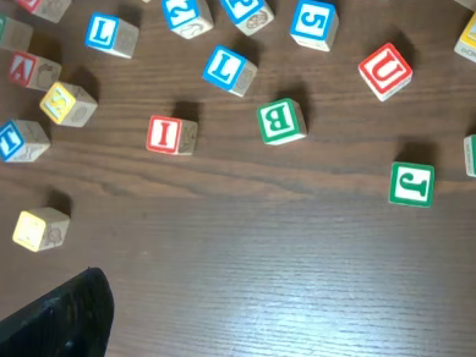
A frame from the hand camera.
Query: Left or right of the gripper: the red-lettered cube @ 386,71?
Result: Right
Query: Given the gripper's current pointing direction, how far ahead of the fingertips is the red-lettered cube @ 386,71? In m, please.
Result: Around 0.221 m
